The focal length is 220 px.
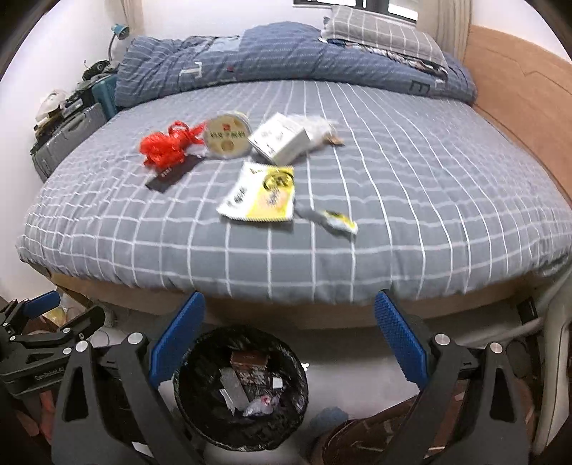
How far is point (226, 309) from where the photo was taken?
0.351 metres

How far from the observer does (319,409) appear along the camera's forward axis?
49.6 cm

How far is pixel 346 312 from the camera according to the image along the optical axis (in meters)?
0.349

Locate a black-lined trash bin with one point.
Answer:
(190, 421)

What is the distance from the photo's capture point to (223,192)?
0.954 feet

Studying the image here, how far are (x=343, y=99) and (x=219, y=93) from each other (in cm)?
49.6

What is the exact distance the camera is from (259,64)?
2.470ft

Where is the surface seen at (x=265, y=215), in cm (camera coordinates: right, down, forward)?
(-2.8, -2.0, 24.5)

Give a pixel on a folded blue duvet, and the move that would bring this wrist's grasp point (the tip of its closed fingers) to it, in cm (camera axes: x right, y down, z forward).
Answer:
(286,57), offset (-2.3, -79.4, 60.1)

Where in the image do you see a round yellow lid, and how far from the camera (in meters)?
(226, 137), 0.338 meters

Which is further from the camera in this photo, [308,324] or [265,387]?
[265,387]

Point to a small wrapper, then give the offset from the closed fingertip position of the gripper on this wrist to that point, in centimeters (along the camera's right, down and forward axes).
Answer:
[330,220], offset (4.3, -5.1, 11.4)

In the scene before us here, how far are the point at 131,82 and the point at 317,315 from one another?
1261mm

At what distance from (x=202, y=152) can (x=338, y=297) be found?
355 mm

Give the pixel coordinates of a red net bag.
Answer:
(164, 144)

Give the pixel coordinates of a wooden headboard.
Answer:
(518, 93)

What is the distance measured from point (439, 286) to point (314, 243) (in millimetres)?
183

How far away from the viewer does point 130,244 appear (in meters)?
0.250

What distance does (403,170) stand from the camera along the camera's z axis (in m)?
0.339

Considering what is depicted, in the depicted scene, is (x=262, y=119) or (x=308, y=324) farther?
(x=262, y=119)

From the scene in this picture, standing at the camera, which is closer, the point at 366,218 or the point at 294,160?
the point at 366,218

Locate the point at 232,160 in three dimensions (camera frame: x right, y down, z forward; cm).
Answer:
(-10.2, -12.6, 35.8)

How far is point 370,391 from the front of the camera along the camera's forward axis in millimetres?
521
